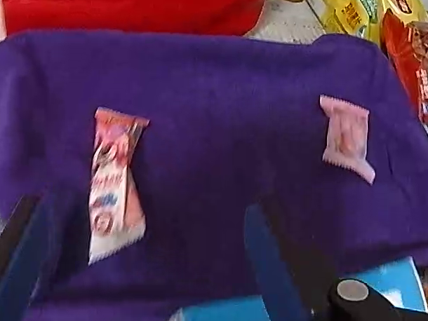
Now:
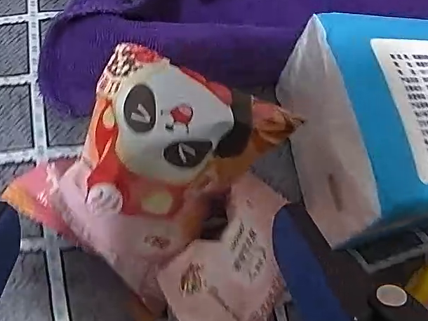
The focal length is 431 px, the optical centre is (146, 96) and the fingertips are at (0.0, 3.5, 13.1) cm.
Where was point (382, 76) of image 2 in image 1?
out of view
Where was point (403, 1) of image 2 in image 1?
[317, 208]
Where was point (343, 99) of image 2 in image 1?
out of view
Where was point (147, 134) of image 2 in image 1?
out of view
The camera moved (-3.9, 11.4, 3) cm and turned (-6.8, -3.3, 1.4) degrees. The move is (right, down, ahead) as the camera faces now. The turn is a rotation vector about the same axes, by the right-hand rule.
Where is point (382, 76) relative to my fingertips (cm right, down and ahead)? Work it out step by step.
Match in image 1: out of view, so can't triangulate
Depth by eye ≈ 14.9 cm
Right of the camera ≈ 9.1 cm
Down from the camera ≈ -0.8 cm
From the fingertips = (right, down, depth) - fingertips = (9.1, -0.8, 14.9) - (0.0, 3.5, 13.1) = (9.1, -4.3, 1.8) cm
Would the fingertips close on that exact spot? no
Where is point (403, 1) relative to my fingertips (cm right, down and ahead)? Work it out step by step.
Match in image 1: (317, 208)
Lens distortion: too large to triangulate
Depth by eye ≈ 26.5 cm
Right of the camera ≈ 18.5 cm
Down from the camera ≈ -6.9 cm
From the fingertips = (right, down, depth) - fingertips = (18.5, -6.9, 26.5) - (0.0, 3.5, 13.1) = (18.5, -10.4, 13.4) cm
Would the fingertips close on that exact spot? no
